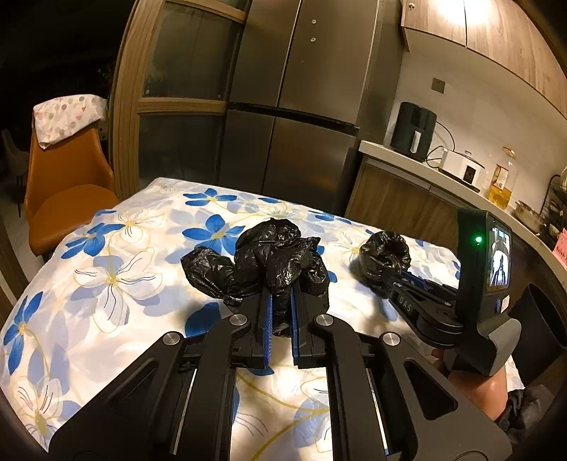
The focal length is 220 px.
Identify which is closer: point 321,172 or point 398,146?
point 321,172

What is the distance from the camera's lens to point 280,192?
0.983 metres

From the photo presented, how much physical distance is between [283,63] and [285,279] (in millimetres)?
976

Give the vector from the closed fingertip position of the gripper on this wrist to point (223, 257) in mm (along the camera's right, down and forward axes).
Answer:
(-37, -14, 4)

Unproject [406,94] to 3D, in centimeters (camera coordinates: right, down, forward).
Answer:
(79.0, -83.1, 101.0)

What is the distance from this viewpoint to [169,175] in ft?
3.361

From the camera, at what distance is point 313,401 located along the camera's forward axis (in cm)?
12.4

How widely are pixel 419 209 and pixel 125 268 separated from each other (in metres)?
0.935

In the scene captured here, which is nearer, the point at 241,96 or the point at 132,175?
the point at 132,175

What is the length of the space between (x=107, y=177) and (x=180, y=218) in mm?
756

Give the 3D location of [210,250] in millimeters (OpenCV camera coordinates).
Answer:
(-47, 16, 138)

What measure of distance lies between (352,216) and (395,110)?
810mm

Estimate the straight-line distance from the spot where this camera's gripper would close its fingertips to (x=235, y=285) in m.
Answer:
0.029

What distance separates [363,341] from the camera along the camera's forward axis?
7.1 cm

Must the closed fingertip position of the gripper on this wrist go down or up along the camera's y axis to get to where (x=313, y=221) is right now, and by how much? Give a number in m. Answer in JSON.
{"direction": "up", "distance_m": 0.044}

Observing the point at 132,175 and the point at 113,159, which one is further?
the point at 132,175

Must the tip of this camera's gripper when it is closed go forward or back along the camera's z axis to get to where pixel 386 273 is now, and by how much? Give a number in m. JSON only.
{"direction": "forward", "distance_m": 0.099}

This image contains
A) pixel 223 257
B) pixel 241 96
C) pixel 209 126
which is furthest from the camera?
pixel 209 126

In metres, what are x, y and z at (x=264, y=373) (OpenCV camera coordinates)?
(-0.013, 0.114, 0.139)

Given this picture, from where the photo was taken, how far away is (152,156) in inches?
34.84

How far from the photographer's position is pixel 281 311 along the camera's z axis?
104mm

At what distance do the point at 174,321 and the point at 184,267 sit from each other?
0.070 metres

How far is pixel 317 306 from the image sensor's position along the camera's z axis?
9.1 centimetres

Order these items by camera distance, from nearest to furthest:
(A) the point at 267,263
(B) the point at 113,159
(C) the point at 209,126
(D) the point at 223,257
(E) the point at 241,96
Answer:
(A) the point at 267,263 < (D) the point at 223,257 < (B) the point at 113,159 < (E) the point at 241,96 < (C) the point at 209,126

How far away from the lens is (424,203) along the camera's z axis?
0.737 meters

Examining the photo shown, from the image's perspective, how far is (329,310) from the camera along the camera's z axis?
0.213m

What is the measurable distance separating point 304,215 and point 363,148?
576mm
